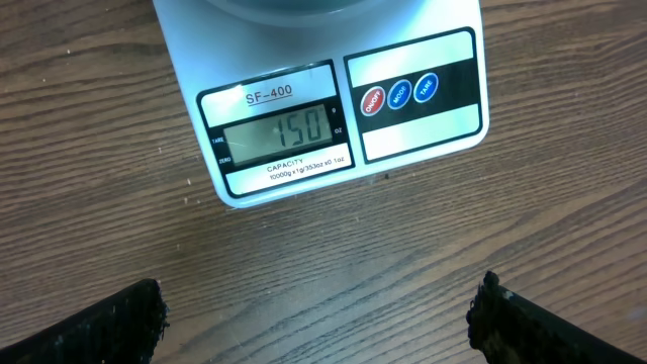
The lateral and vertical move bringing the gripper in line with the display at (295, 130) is 1 in left and 1 in up.
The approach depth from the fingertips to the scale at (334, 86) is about 4 in.
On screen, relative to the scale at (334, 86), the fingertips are lower.
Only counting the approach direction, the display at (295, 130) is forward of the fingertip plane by 4 in.
